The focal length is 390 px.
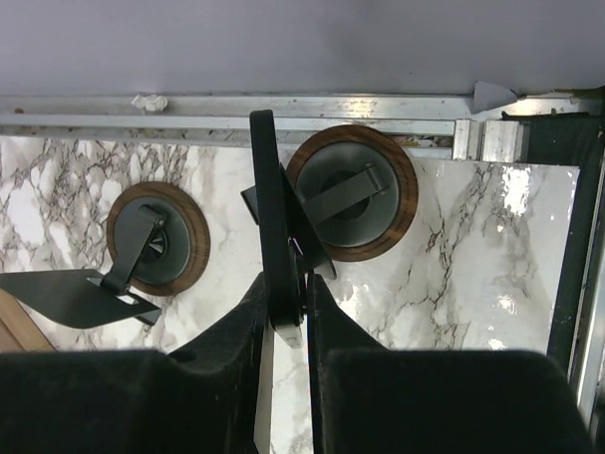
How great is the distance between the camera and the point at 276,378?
0.310 metres

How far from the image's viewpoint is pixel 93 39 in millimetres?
208

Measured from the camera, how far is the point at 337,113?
0.294 meters

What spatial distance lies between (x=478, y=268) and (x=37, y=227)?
1.218ft

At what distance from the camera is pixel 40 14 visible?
179mm

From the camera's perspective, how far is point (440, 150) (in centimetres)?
26.7

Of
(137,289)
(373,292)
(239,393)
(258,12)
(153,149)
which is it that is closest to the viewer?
(239,393)

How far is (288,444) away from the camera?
316 millimetres

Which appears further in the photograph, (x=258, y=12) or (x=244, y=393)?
(x=258, y=12)

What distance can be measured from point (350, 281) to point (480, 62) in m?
0.161

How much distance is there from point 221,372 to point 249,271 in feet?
0.800

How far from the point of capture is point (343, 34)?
0.618ft

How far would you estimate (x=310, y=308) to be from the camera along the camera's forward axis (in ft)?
0.350

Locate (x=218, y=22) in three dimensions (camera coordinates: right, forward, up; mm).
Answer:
(-38, 180, 94)

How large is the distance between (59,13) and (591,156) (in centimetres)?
30.0

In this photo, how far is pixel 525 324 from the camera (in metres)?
0.255

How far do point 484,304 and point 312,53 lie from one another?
19.4 centimetres

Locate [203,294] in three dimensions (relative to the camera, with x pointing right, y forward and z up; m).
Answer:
(-0.080, 0.317, -0.055)

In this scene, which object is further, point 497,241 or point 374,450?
point 497,241

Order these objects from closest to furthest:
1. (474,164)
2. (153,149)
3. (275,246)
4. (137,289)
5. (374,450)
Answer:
(374,450) < (275,246) < (474,164) < (153,149) < (137,289)

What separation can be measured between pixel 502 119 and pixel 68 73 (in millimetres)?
306

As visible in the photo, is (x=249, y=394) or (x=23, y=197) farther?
(x=23, y=197)

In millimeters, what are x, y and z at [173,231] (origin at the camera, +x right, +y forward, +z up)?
(-100, 305, -4)
